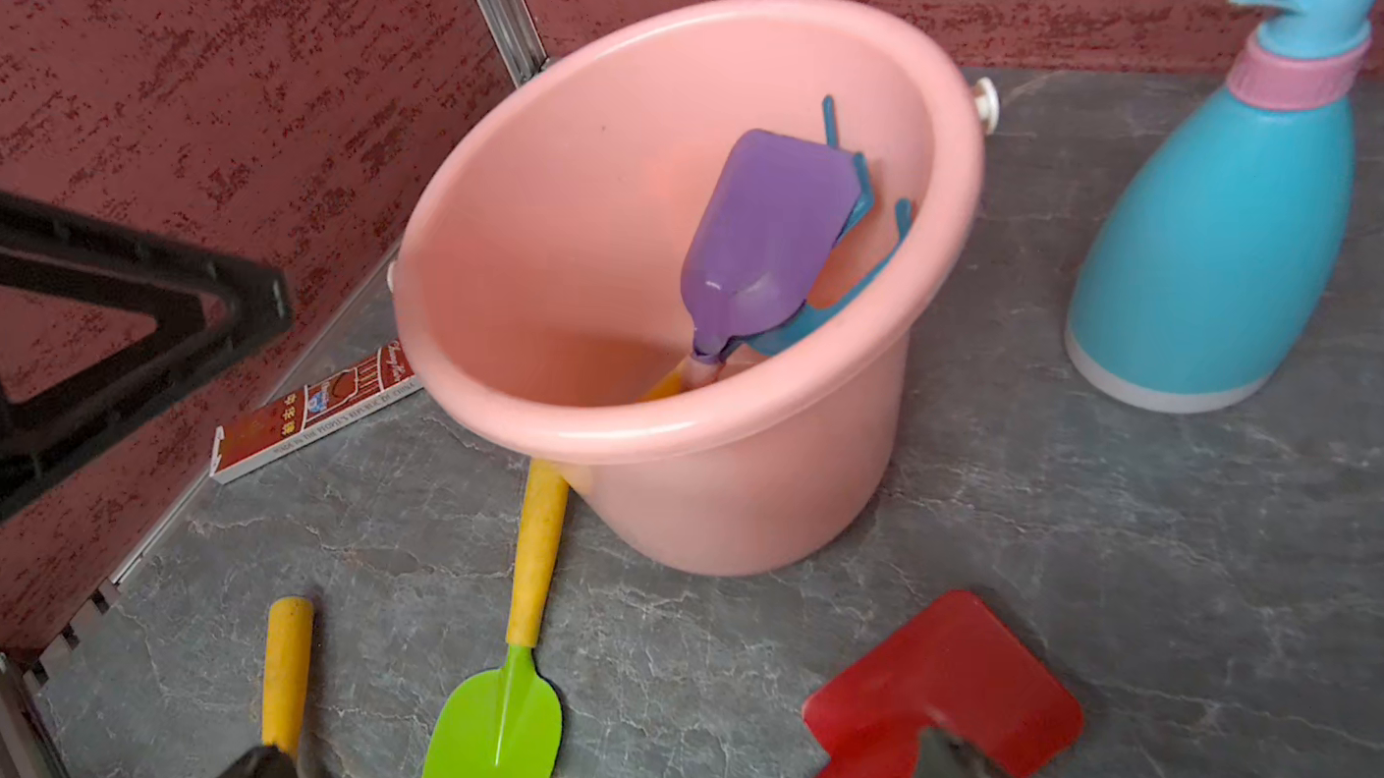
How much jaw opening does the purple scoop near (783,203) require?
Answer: About 6.1 cm.
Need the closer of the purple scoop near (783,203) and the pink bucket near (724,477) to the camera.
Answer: The pink bucket.
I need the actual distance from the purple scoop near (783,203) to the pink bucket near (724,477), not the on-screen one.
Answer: About 12.8 cm.
